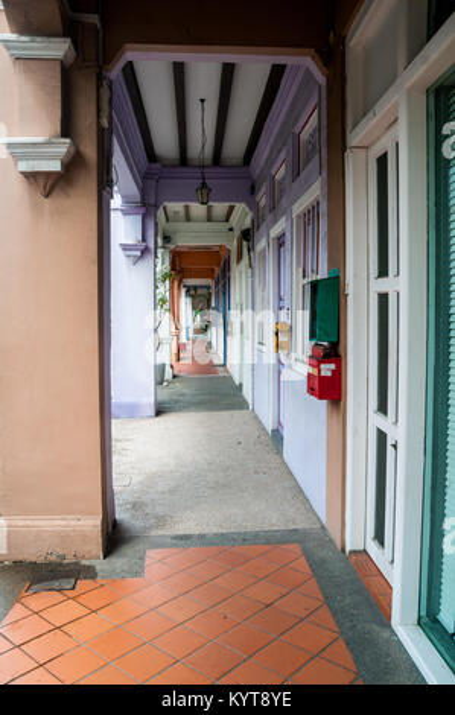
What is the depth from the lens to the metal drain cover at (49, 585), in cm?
277.9
